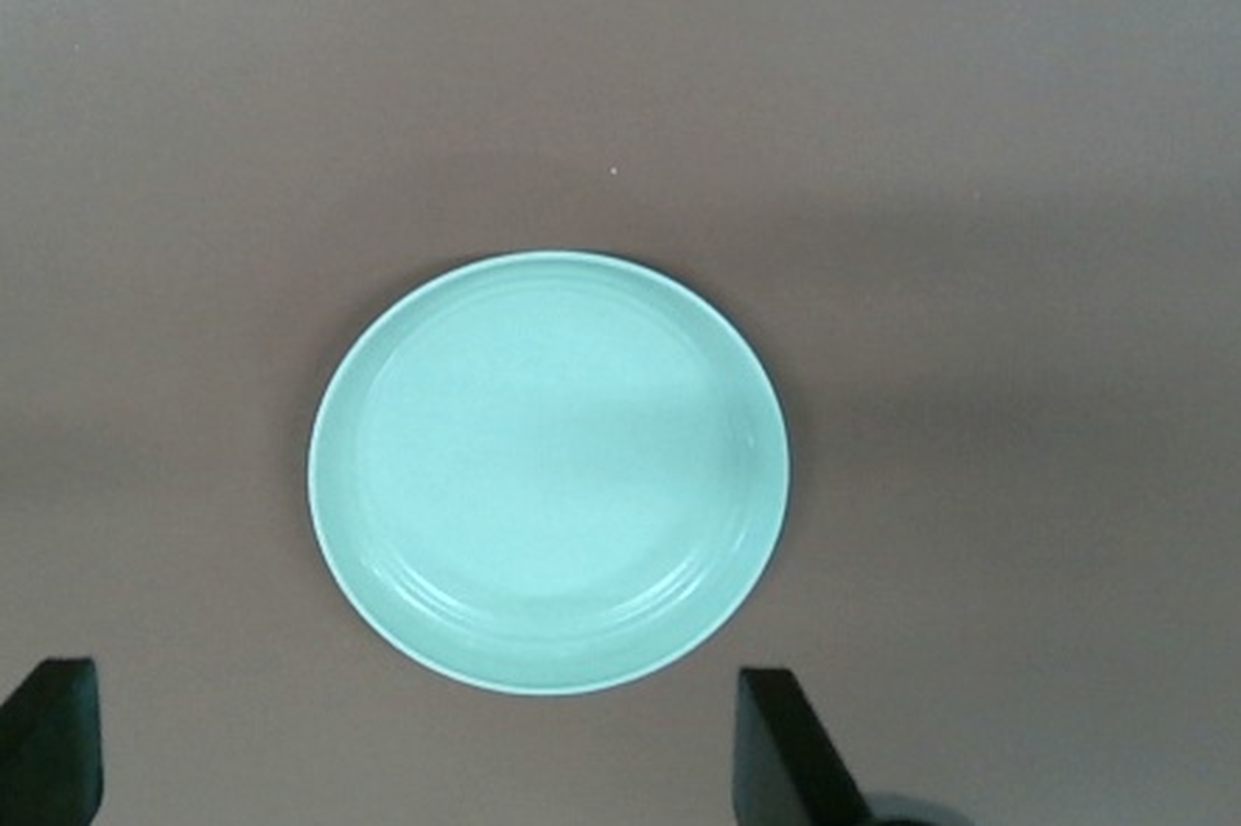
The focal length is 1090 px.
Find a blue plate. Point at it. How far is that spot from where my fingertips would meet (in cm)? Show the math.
Where the fingertips would meet: at (428, 690), depth ≈ 16.4 cm
Blue plate: at (553, 466), depth ≈ 46.9 cm
Forward = object depth - fingertip depth = 46.9 - 16.4 = 30.5 cm
Right of the fingertips ≈ 3.4 cm
Down from the fingertips ≈ 1.4 cm
Distance = sqrt(forward^2 + right^2 + down^2) = sqrt(30.5^2 + 3.4^2 + 1.4^2) = 30.7 cm
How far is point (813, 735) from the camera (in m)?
0.125
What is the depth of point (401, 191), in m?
0.443
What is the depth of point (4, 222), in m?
0.447
